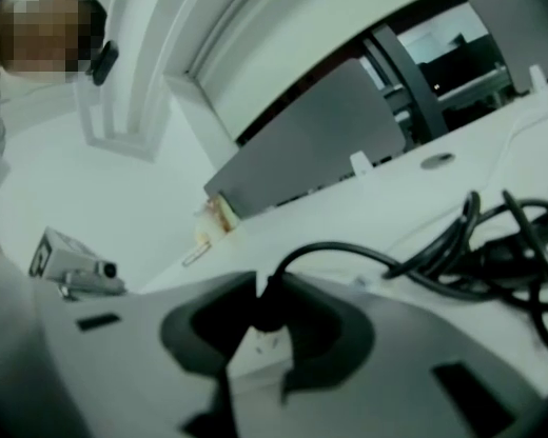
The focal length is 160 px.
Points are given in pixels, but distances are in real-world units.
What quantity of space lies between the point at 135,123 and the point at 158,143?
0.448m

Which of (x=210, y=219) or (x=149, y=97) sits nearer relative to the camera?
(x=210, y=219)

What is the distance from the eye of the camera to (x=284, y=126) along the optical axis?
39.8cm

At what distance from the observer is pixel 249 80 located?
0.617 m

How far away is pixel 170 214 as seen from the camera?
1.265 meters

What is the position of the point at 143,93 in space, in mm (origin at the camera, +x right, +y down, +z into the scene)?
(-1024, -950, 779)

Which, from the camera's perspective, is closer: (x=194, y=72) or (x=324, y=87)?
(x=324, y=87)

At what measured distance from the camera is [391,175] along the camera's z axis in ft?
0.889

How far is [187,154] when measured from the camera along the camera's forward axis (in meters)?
0.859

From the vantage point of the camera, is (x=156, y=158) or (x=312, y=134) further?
(x=156, y=158)

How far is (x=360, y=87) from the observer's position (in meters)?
0.253

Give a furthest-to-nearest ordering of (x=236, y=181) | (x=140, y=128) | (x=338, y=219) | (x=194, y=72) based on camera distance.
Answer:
(x=140, y=128), (x=194, y=72), (x=236, y=181), (x=338, y=219)

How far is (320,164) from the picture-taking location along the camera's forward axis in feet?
1.340

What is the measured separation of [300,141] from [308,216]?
0.210 m

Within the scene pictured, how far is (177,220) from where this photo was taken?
1.301 metres

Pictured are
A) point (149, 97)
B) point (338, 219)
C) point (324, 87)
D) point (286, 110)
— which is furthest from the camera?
point (149, 97)

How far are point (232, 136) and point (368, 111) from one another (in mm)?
803

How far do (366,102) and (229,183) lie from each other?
56.1 cm

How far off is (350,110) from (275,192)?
341 mm

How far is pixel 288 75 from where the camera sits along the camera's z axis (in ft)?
1.725

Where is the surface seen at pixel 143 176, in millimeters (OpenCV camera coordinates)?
(-1184, -356, 1153)

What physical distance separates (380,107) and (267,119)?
2.281 ft

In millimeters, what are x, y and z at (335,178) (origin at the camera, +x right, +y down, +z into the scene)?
(169, -108, 408)
